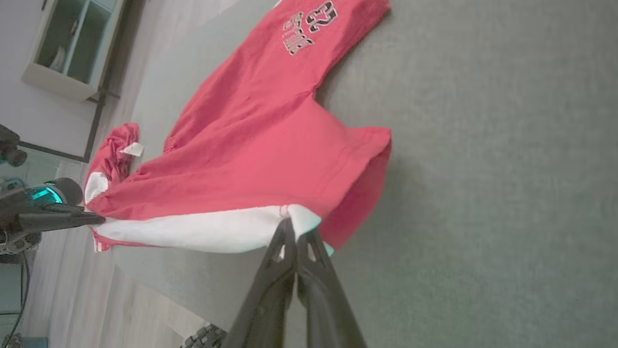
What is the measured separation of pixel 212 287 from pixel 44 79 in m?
2.181

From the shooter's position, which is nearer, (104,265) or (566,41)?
(566,41)

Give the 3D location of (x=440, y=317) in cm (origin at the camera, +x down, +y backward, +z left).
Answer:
(9.7, -18.2, -8.9)

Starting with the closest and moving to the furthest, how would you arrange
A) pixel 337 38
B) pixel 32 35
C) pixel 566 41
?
pixel 566 41
pixel 337 38
pixel 32 35

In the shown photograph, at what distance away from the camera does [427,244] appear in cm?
19.5

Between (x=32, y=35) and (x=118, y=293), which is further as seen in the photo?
(x=32, y=35)

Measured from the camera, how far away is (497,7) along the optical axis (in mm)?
212

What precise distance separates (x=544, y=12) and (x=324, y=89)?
0.552 feet

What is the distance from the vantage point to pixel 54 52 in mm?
1722

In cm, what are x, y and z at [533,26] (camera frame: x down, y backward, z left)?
(-9.7, -19.5, -14.9)

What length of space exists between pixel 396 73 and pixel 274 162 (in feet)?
0.413

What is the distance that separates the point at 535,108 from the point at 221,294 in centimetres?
34.0

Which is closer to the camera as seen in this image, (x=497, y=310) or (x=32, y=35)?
(x=497, y=310)

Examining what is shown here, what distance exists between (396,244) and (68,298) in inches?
99.86

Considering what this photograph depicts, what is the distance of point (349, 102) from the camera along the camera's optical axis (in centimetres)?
26.1

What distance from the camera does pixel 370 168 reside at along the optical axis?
192mm

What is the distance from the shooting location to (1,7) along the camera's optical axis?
1637 mm

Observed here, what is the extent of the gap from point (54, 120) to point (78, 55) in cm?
48.7

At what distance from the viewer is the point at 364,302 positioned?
0.213 m

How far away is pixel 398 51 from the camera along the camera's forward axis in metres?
0.247

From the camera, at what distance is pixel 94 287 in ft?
5.069

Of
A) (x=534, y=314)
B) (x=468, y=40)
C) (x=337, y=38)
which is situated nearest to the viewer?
(x=534, y=314)

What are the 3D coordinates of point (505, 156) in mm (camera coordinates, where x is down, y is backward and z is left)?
(-11, -183, -125)
